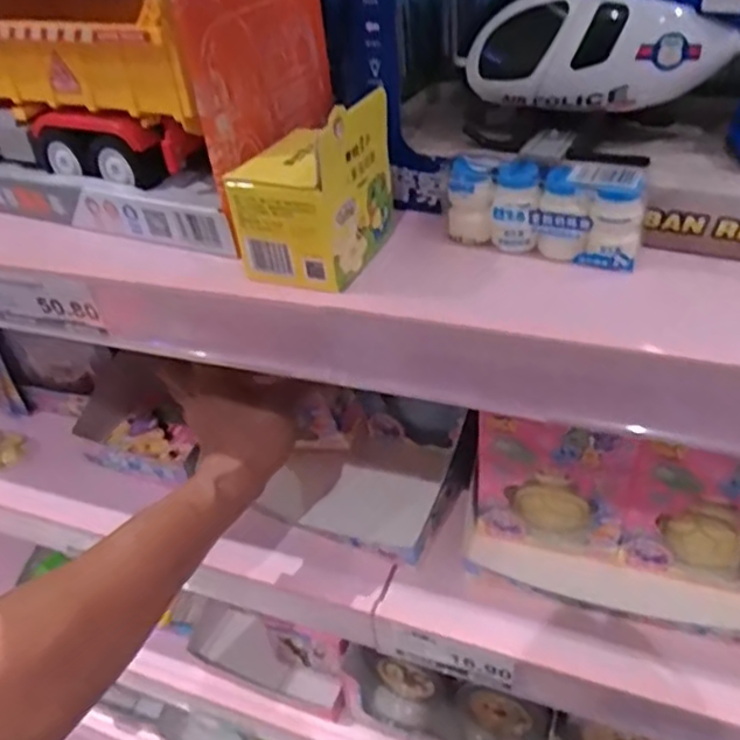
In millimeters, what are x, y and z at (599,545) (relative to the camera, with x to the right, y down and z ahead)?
(177, 136, 544)

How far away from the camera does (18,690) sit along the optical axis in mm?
369

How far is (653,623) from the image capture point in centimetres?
50.6

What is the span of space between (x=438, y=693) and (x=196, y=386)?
428 mm

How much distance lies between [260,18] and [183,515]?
308mm

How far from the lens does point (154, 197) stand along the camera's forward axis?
1.444 feet

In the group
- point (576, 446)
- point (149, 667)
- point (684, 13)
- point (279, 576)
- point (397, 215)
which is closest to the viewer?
point (684, 13)

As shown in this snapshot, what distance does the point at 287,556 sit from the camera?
0.59 metres

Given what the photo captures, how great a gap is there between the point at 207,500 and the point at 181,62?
27.0 centimetres

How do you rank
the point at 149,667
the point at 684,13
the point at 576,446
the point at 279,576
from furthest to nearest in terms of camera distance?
the point at 149,667 → the point at 279,576 → the point at 576,446 → the point at 684,13

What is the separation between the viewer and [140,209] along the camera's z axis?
43.8 centimetres

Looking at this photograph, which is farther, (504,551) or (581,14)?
(504,551)

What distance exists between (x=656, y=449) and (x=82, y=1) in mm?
506

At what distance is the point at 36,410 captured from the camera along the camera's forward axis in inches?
31.11

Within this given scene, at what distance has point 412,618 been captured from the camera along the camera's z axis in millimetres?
528

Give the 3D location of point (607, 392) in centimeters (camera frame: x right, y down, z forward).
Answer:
(10.7, 1.0, 31.8)

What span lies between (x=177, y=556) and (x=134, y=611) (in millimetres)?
43

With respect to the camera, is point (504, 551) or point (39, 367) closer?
point (504, 551)

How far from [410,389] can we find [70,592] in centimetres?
23.4

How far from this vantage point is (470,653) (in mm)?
516

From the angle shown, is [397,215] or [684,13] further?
[397,215]

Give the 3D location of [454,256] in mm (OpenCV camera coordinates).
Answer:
(48, -65, 402)

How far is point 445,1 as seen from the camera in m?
0.47
